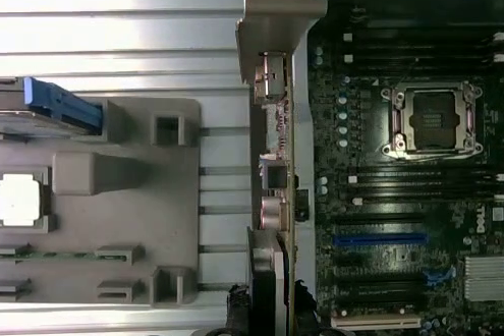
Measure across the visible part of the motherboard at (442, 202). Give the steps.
True span ≈ 30.2 cm
Edge pixels: (442, 31), (442, 334)
Apparent span = 334 − 31 = 303 px
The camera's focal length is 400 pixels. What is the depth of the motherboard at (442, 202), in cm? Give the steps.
Depth = focal length × true span / apparent span = 400 × 30.2 / 303 = 39.9 cm
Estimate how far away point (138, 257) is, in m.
0.40
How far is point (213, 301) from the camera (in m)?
0.41
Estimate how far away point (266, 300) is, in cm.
13.4
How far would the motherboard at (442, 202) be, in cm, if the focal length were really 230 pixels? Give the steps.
Depth = focal length × true span / apparent span = 230 × 30.2 / 303 = 22.9 cm
